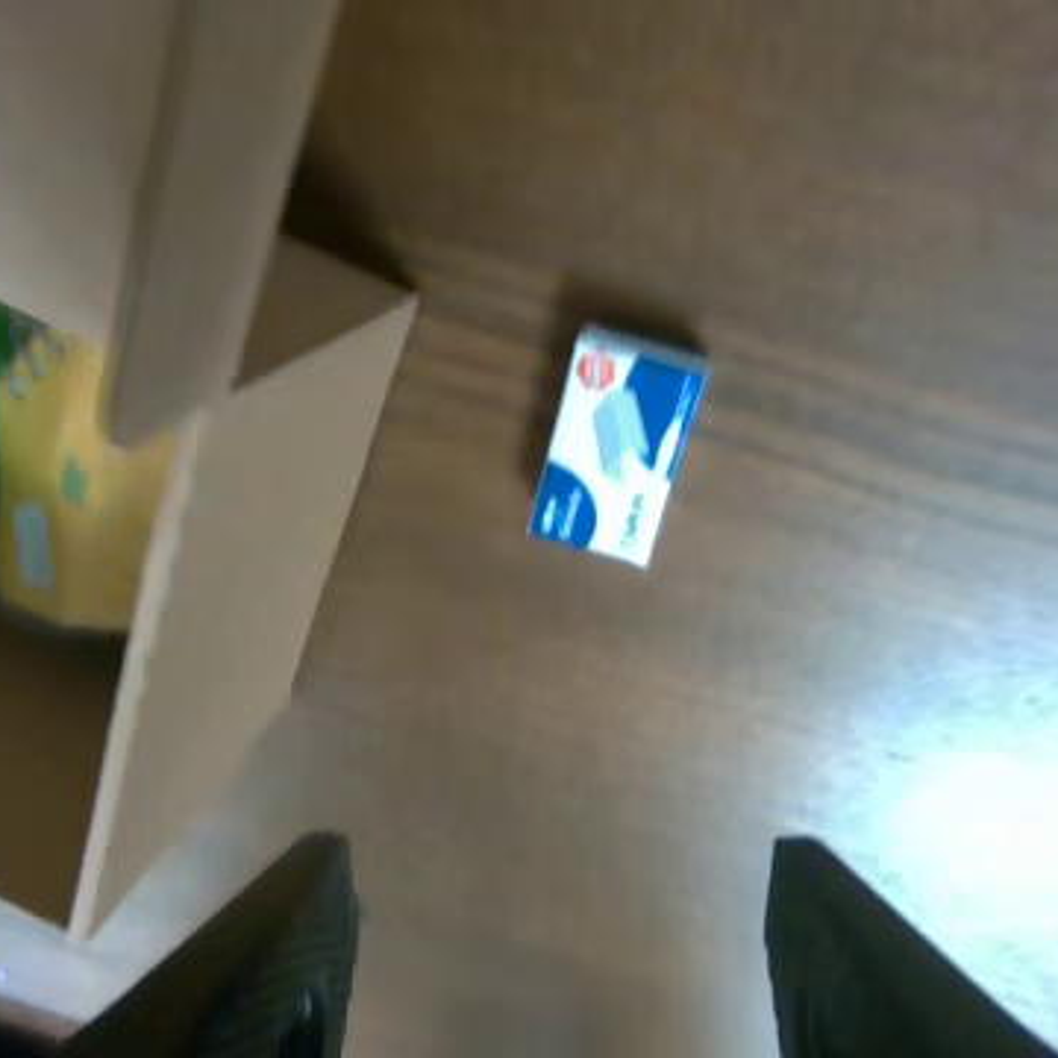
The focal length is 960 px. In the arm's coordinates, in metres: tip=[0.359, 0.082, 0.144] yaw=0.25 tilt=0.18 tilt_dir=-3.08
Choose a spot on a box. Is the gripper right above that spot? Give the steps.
Box: at (636, 380)
Spot straight below the gripper: (675, 446)
Offset right in the image ≈ -0.010 m
Offset up in the image ≈ 0.015 m
Image right, in the arm's axes = (cos(yaw), sin(yaw)) = (cos(0.25), sin(0.25)) = (0.969, 0.247)
Image up, in the arm's axes = (-sin(yaw), cos(yaw)) = (-0.247, 0.969)
Move = offset right × image right + offset up × image up = -0.010 × (0.969, 0.247) + 0.015 × (-0.247, 0.969) = (-0.013, 0.012) m
Target = tip + move = (0.359, 0.082) + (-0.013, 0.012) = (0.346, 0.094) m
Distance to move = √((-0.013)² + 0.012²) = 0.018 m
Lined up (within 0.02 m)? 0.018 < 0.02, so yes
